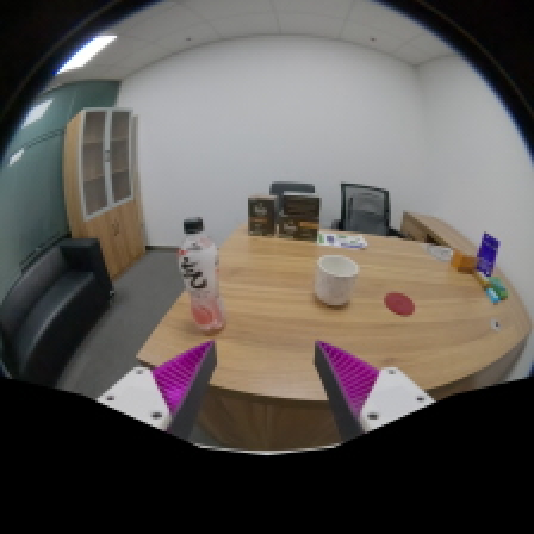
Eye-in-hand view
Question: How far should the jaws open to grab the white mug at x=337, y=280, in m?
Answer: 0.080 m

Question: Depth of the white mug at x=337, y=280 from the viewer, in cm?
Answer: 39.6 cm

